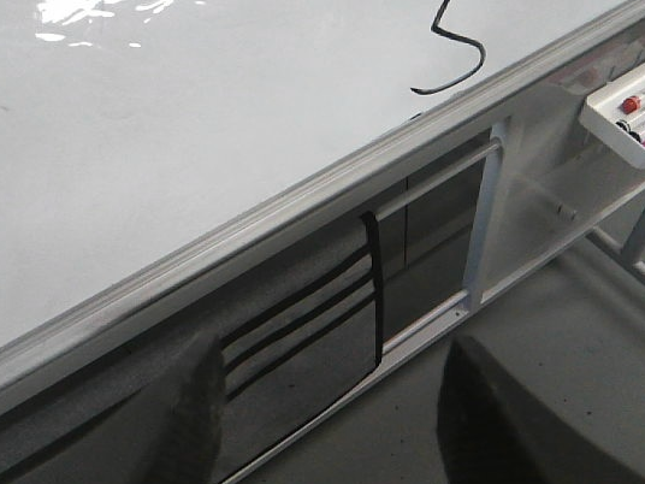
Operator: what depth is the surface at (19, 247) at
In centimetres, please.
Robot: 29.5 cm
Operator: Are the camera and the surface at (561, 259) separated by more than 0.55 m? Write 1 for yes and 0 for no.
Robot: 1
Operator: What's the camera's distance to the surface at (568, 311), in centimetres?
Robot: 121.1 cm
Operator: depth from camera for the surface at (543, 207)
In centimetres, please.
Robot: 68.2 cm
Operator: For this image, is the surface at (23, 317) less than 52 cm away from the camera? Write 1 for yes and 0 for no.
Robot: 1
